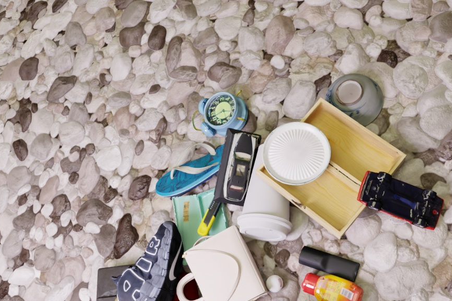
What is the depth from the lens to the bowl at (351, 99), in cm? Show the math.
Edge pixels: (334, 81), (380, 112)
True span across the line of sight ~ 13.7 cm
Span in pixels = sqrt((380 - 334)**2 + (112 - 81)**2) = 55 px
Focal length ~ 480 px
Distance from the camera = focal length * true span / span in pixels = 480 * 13.7 / 55 = 119.6 cm
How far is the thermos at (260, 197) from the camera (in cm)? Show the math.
Edge pixels: (264, 146), (239, 229)
True span across the line of sight ~ 21.2 cm
Span in pixels = sqrt((264 - 239)**2 + (229 - 146)**2) = 87 px
Distance from the camera = focal length * true span / span in pixels = 480 * 21.2 / 87 = 117.0 cm
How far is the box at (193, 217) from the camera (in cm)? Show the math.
Edge pixels: (174, 197), (189, 248)
True span across the line of sight ~ 14.0 cm
Span in pixels = sqrt((189 - 174)**2 + (248 - 197)**2) = 53 px
Distance from the camera = focal length * true span / span in pixels = 480 * 14.0 / 53 = 126.8 cm
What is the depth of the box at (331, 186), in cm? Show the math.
Edge pixels: (364, 126), (298, 208)
True span across the line of sight ~ 24.3 cm
Span in pixels = sqrt((364 - 298)**2 + (208 - 126)**2) = 105 px
Distance from the camera = focal length * true span / span in pixels = 480 * 24.3 / 105 = 111.1 cm
